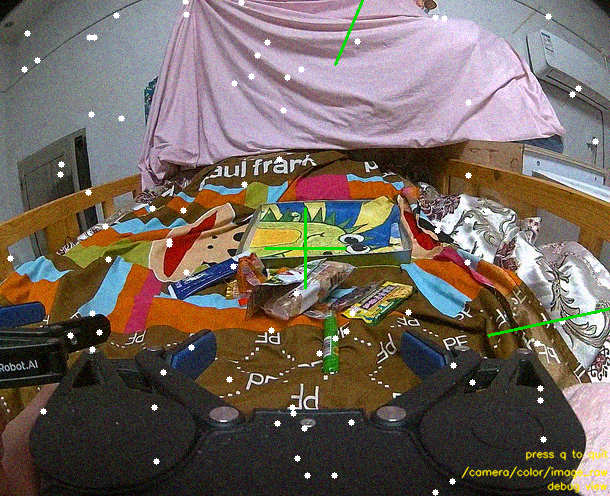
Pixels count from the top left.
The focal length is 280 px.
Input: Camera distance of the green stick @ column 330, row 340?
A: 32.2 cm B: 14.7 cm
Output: A: 32.2 cm
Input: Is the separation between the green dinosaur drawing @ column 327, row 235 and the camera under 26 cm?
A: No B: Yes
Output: A: No
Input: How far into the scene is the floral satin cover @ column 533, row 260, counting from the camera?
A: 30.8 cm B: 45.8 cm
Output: A: 30.8 cm
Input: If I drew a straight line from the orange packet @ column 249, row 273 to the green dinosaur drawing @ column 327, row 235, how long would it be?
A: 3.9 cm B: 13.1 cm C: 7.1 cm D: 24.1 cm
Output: D: 24.1 cm
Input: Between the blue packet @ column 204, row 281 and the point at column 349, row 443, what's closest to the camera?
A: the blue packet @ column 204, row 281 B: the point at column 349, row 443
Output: B: the point at column 349, row 443
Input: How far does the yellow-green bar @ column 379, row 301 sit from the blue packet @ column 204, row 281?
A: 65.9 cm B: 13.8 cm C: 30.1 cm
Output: C: 30.1 cm
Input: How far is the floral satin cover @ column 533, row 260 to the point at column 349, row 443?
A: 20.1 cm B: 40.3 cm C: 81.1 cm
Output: B: 40.3 cm
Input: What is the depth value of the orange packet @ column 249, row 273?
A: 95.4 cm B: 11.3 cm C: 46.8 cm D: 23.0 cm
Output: C: 46.8 cm
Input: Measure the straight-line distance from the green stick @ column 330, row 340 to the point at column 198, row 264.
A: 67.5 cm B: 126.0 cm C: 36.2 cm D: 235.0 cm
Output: C: 36.2 cm
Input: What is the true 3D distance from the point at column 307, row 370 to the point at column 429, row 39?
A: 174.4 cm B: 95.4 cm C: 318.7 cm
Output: B: 95.4 cm
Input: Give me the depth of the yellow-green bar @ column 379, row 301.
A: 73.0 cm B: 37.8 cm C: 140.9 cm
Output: B: 37.8 cm
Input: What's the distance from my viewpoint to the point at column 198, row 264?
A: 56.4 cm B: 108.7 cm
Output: A: 56.4 cm
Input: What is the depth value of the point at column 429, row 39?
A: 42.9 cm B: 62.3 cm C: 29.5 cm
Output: B: 62.3 cm
